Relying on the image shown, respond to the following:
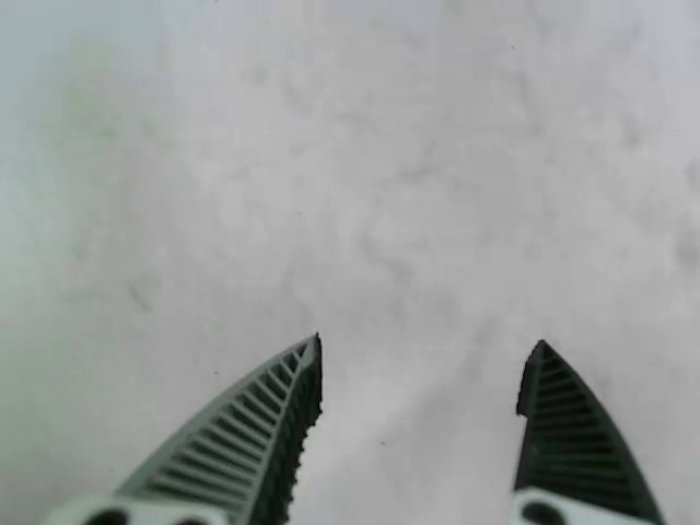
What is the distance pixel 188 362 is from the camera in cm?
14.6

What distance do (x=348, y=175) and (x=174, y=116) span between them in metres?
0.054

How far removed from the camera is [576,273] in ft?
0.427

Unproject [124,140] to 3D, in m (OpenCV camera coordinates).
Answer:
(-0.063, -0.034, 0.147)

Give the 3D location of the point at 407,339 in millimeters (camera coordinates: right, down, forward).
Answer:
(19, 23, 137)

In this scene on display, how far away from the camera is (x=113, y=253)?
0.149 metres

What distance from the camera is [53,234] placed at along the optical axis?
0.496 ft

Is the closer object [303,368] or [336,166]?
[303,368]

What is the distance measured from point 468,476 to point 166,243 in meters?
0.107

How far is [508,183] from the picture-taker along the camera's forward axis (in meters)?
0.132

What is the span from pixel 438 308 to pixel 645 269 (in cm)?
5.3

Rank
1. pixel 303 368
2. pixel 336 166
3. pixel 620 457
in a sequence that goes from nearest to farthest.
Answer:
pixel 620 457 < pixel 303 368 < pixel 336 166

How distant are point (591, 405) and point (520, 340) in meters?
0.026

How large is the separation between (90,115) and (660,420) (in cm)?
17.9

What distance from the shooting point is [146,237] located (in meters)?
0.147

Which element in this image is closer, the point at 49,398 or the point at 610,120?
the point at 610,120

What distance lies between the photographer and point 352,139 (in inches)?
5.41

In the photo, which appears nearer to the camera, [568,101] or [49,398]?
[568,101]

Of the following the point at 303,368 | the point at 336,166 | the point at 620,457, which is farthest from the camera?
the point at 336,166

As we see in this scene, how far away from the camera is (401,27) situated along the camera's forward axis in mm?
134

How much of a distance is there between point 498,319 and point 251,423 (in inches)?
2.80

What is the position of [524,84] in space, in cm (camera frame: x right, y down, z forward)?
(4.9, -4.5, 13.0)

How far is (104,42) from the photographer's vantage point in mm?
147
